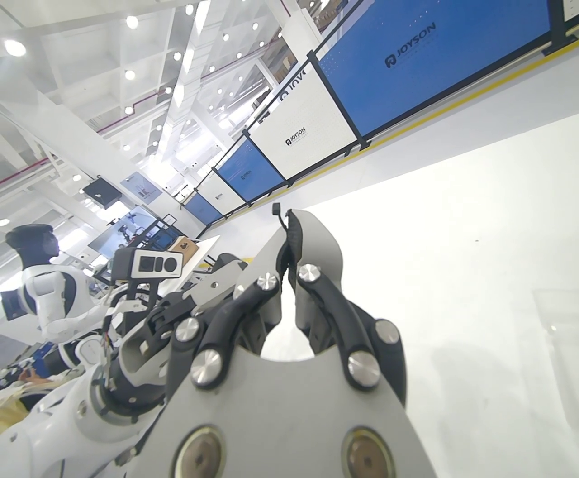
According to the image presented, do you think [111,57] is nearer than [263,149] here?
No

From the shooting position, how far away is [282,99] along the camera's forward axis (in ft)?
7.812

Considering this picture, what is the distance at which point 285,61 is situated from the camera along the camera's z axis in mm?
5563

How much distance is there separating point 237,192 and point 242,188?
0.558ft

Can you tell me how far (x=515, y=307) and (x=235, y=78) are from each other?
23.380 ft

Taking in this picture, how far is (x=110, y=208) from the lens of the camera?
4.761 metres

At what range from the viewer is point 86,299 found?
1320mm

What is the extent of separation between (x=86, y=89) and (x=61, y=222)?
9.481ft

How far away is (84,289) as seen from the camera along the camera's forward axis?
1334 mm

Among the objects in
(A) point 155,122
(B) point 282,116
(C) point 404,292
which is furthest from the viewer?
(A) point 155,122

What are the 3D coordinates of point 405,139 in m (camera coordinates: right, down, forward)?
(1.044, -0.852, 1.903)

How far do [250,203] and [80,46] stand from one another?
13.356 feet

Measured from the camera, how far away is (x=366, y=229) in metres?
0.425

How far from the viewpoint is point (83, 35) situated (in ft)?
11.021

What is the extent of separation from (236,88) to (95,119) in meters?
3.509

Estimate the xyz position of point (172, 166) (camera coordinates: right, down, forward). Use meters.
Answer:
(-3.510, -1.866, 5.829)

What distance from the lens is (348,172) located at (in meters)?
2.208

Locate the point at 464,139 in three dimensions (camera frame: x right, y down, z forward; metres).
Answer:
(1.174, -0.628, 1.407)

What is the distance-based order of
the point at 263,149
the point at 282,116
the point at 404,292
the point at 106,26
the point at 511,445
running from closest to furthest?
the point at 511,445, the point at 404,292, the point at 282,116, the point at 263,149, the point at 106,26

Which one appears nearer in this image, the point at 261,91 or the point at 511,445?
the point at 511,445

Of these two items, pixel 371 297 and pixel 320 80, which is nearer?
pixel 371 297

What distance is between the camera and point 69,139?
13.367 ft

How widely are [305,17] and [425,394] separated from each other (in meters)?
6.421
